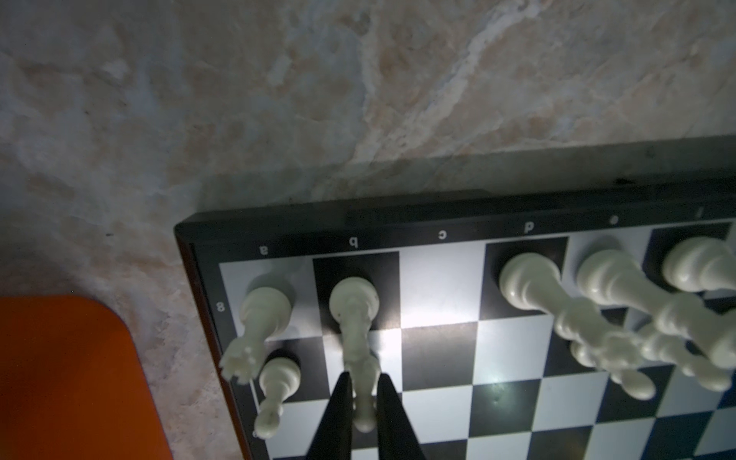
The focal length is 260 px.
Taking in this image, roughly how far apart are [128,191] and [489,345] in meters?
0.155

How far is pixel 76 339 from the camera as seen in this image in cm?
9.9

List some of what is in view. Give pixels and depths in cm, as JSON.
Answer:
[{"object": "rook", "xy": [265, 318], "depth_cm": 8.6}]

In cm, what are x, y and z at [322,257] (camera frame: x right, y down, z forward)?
(-1.5, 0.7, 9.3)

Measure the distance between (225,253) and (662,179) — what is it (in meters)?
0.173

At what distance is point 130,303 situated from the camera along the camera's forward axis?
113 mm

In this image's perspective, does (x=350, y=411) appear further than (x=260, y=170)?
No

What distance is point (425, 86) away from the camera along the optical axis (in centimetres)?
9.3

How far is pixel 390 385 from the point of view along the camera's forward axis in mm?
86

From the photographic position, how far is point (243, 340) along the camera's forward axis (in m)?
0.075

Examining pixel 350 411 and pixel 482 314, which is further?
pixel 482 314

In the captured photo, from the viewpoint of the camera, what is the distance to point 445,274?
0.098 meters

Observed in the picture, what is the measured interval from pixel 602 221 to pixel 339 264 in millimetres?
97

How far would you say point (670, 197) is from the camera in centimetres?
9.2

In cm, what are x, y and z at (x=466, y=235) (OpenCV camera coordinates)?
(3.7, 0.0, 9.3)

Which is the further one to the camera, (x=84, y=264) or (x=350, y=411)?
(x=84, y=264)

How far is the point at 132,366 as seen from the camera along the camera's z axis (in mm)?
117

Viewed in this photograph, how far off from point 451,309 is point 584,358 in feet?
0.195
